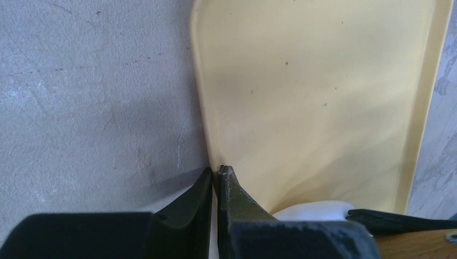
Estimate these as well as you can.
Q1. With 12 o'clock as straight ahead, which is closer to the direction of the yellow tray at [316, 68] for a viewer at the camera looking where it looks: 9 o'clock or 3 o'clock?
A1. 3 o'clock

Q2. From the camera's view, does the wooden rolling pin at [432, 244] add to the count of things on the gripper's right side?
A2. yes

Q3. Would a small move of the gripper to the camera's left take it farther from the wooden rolling pin at [432, 244]?
A3. yes

